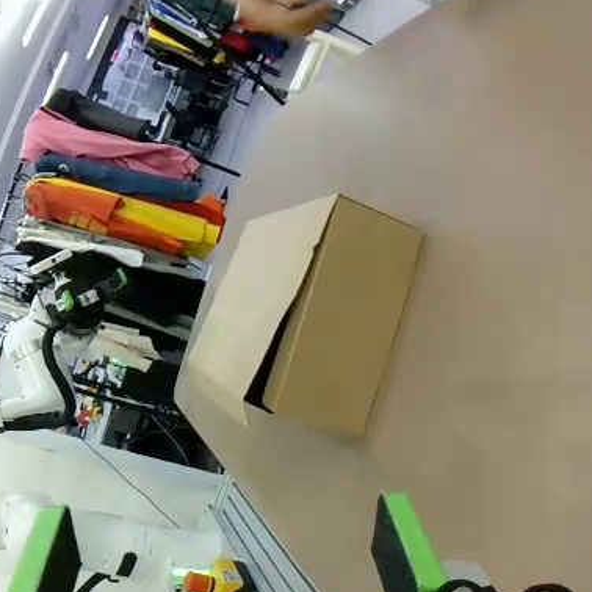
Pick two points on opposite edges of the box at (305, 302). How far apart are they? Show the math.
True size: about 17.8 cm
Opposite edges: (270, 411), (341, 197)
Size in the image = sqrt((341 - 270)^2 + (411 - 197)^2) = 225 px
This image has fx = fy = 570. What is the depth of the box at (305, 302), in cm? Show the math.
Depth = focal length * true size / size in the image = 570 * 17.8 / 225 = 45.1 cm
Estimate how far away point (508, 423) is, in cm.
30.7
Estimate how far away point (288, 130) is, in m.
0.916
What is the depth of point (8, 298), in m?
2.048
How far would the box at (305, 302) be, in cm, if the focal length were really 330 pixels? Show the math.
Depth = focal length * true size / size in the image = 330 * 17.8 / 225 = 26.1 cm
